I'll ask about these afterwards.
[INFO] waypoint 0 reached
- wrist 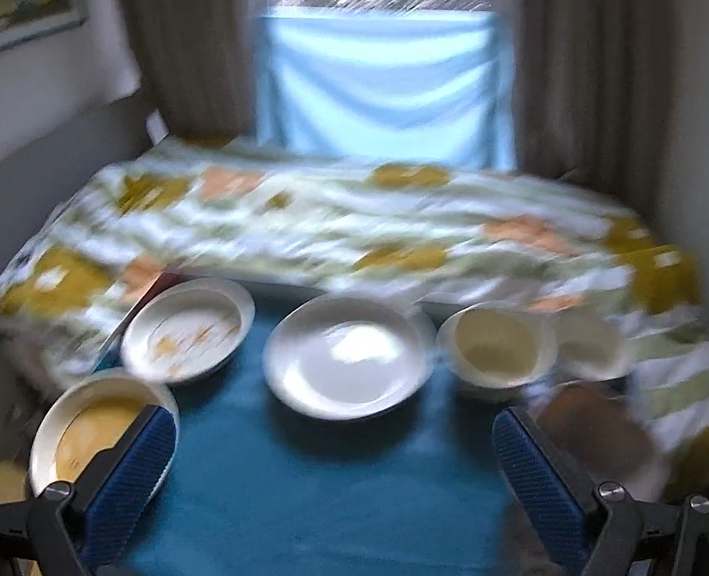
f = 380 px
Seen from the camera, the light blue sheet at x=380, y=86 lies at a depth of 126.3cm.
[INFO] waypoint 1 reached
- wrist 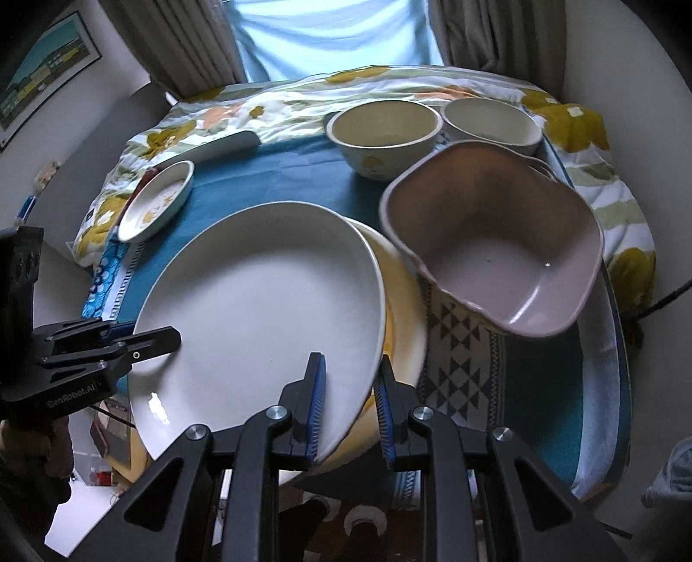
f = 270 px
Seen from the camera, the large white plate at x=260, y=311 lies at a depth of 14.9cm.
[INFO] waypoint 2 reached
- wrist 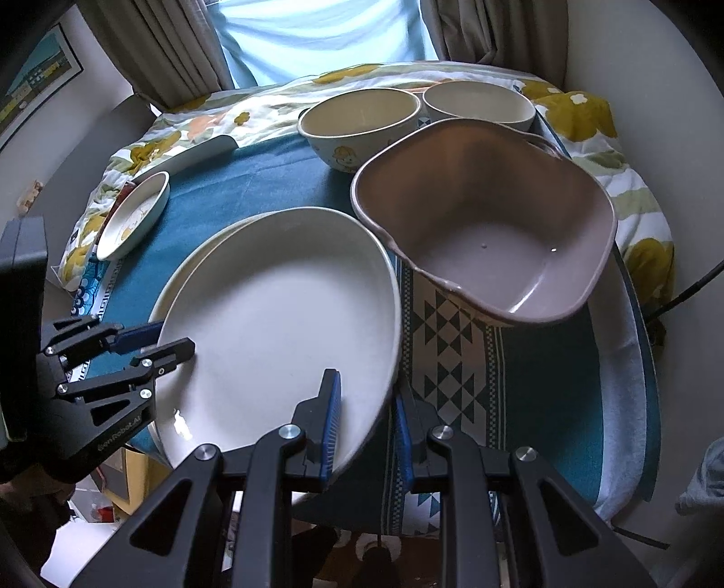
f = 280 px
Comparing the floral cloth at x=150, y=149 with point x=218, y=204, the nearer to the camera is point x=218, y=204.
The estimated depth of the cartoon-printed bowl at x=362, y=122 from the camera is 23.3cm.
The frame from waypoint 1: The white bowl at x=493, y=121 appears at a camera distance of 22.2cm.
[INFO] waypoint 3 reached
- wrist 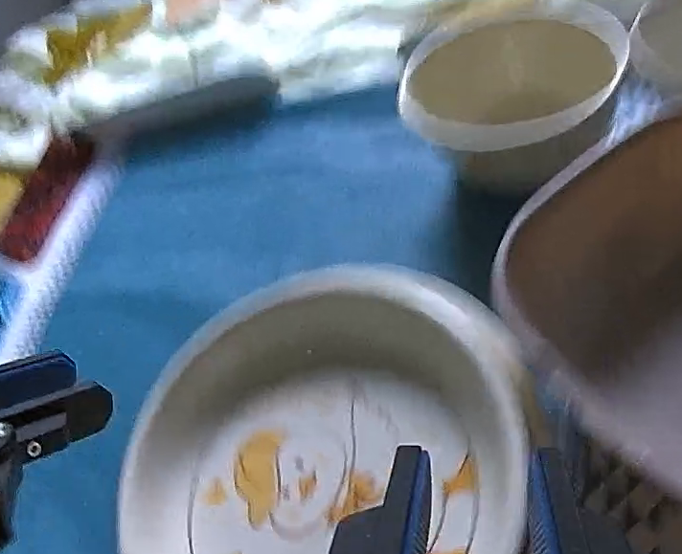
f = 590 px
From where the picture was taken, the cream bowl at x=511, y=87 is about 29.3cm away.
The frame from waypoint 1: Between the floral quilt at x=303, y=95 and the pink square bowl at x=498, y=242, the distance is 85.6cm.
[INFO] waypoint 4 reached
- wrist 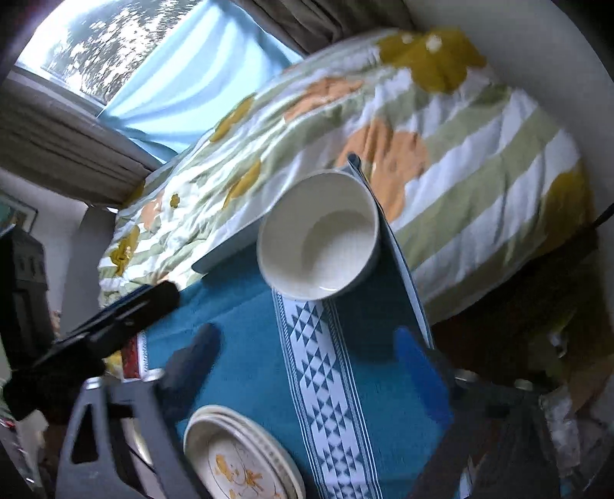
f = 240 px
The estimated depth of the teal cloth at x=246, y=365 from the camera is 24.1cm.
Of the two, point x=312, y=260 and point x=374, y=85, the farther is point x=374, y=85.
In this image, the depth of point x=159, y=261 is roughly 80.2cm.
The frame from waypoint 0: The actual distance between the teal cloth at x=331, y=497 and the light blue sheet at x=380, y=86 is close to 134.9cm.
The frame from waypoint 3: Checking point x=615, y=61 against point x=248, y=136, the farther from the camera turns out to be point x=248, y=136.
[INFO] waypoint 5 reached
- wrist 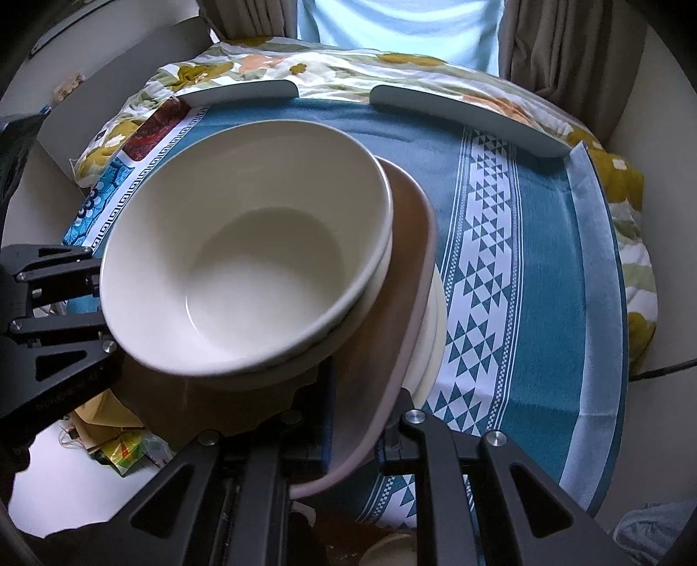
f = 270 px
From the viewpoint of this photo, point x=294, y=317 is 9.7cm away.
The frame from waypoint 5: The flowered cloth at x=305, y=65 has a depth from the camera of 64.1cm.
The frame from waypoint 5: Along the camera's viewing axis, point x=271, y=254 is 10.8cm out.
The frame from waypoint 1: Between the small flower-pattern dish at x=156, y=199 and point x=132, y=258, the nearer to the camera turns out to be point x=132, y=258.
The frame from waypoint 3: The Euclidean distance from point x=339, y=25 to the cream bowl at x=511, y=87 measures 55.9cm.
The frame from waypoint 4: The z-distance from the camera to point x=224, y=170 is 68.4cm.
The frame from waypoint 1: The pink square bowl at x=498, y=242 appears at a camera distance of 18.9cm.
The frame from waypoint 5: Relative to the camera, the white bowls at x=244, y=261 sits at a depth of 10.7cm.
